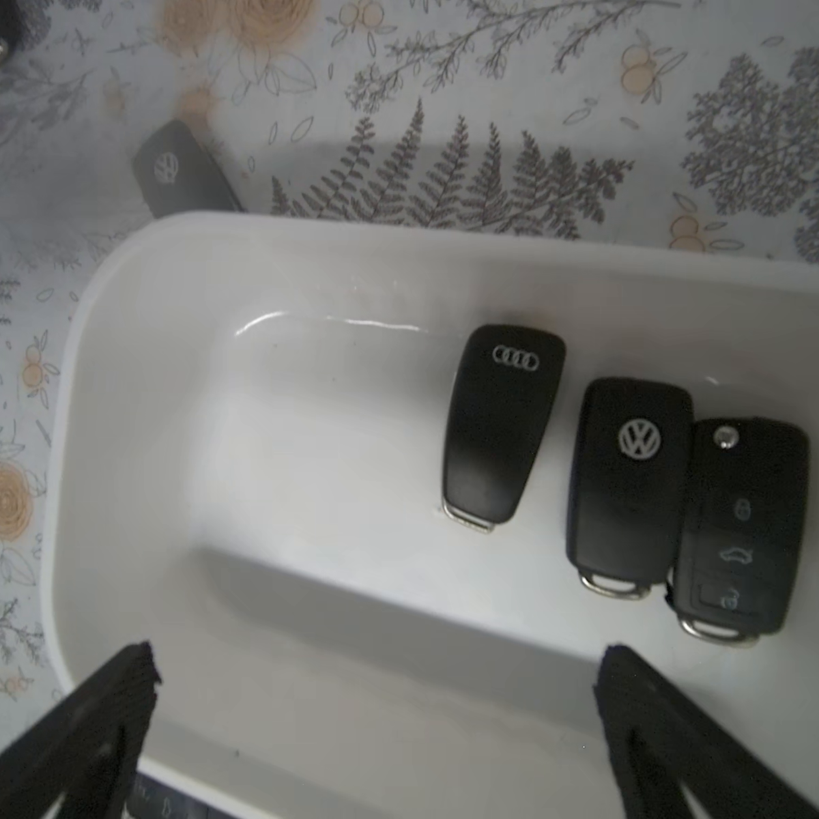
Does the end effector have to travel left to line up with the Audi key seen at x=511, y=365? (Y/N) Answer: N.
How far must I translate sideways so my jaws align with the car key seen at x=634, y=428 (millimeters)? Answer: Right: 83 millimeters.
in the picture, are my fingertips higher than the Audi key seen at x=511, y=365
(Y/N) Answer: N.
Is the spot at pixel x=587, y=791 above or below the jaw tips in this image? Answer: Below.
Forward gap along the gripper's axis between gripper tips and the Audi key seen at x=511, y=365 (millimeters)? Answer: 85 millimeters.
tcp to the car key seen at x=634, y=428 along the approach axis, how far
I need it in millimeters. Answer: 68 millimeters.
